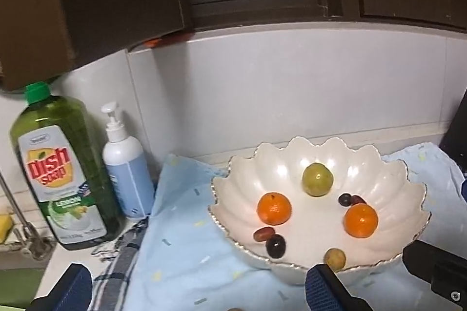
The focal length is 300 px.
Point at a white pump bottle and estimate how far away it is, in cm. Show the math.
Location: (126, 166)
Opposite edges: (106, 168), (144, 154)
Size in the image = √((144 - 106)² + (168 - 154)²) = 40 px
Real size ≈ 5.8 cm
Depth = focal length × real size / size in the image = 300 × 5.8 / 40 = 43.5 cm
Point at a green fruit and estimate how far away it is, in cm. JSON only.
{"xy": [316, 179], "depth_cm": 41.2}
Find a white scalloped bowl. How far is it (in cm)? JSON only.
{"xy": [392, 190], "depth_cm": 36.0}
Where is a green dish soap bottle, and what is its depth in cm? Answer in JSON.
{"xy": [66, 171], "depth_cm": 36.3}
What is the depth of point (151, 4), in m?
0.251
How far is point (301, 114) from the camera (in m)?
0.463
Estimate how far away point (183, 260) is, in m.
0.379
